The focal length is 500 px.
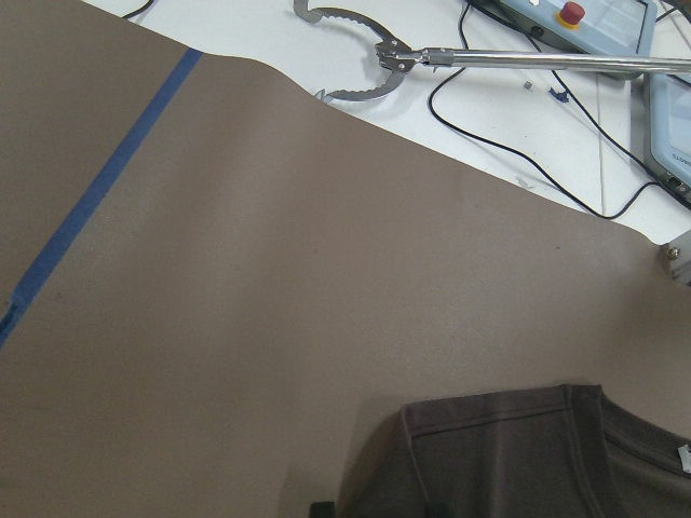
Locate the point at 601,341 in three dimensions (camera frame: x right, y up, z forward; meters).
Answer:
(0.164, -0.051, 0.322)

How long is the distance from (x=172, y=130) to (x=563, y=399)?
28.2 cm

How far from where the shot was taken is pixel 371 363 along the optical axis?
0.269 m

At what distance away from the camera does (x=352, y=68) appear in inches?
21.37

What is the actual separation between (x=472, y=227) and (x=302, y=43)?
0.321m

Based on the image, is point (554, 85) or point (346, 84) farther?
point (554, 85)

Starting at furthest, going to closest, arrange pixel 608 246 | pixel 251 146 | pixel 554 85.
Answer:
pixel 554 85, pixel 608 246, pixel 251 146

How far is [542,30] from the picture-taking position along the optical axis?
651 millimetres

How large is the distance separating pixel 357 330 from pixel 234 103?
17.1cm

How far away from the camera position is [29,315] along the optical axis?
23.1 cm

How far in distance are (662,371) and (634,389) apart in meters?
0.030

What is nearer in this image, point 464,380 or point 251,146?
point 464,380

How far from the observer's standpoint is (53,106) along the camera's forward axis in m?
0.289

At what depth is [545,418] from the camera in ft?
0.930

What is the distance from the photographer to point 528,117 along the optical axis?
59.1 centimetres

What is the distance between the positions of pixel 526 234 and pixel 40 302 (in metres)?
0.293

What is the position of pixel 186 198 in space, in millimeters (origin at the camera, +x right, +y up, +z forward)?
(-90, 36, 284)

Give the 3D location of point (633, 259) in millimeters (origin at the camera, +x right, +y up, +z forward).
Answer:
(209, 2, 366)

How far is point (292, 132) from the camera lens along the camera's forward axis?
0.331m

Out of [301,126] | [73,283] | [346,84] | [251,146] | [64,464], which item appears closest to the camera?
[64,464]

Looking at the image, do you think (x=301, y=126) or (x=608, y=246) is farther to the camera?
(x=608, y=246)

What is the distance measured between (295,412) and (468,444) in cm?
9.3

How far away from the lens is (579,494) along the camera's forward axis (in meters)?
0.267
